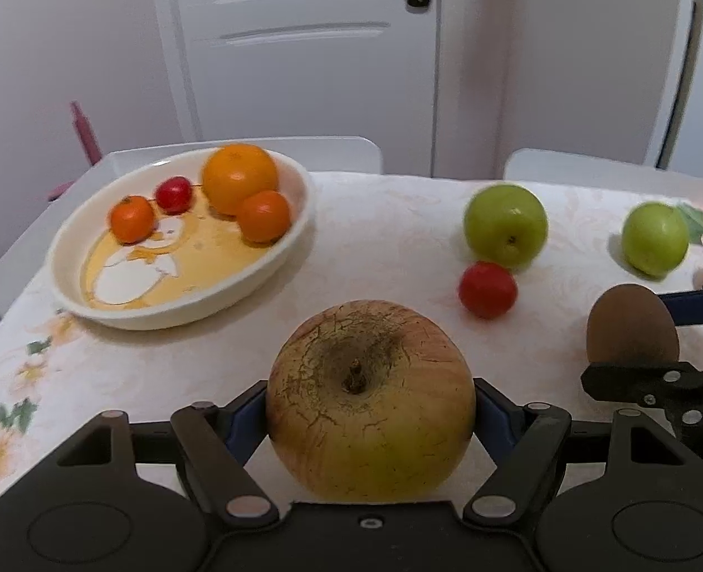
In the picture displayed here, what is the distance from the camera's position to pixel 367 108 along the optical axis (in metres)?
1.14

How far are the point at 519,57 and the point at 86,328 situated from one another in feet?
3.35

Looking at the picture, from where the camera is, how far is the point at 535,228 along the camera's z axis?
0.752 ft

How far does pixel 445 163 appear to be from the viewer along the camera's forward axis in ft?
4.02

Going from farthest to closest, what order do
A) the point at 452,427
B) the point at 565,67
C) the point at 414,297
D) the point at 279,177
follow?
1. the point at 565,67
2. the point at 279,177
3. the point at 414,297
4. the point at 452,427

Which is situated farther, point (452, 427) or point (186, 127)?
point (186, 127)

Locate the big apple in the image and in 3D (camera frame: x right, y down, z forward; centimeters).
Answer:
[372, 400], at (0.6, 3.2, 11.2)

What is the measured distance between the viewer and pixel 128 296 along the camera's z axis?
0.808 feet

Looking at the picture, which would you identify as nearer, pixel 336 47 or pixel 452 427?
pixel 452 427

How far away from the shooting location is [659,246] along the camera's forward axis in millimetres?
220

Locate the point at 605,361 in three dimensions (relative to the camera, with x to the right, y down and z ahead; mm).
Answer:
(110, 33, 155)

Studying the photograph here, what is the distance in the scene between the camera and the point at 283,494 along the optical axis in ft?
0.52

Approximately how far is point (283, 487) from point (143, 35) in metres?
1.25

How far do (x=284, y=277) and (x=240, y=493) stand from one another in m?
0.20

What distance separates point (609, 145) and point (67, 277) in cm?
59.3

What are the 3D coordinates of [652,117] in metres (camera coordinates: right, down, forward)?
(0.314, -0.180, 0.326)

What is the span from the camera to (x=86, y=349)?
0.722 feet

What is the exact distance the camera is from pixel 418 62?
101.8 cm
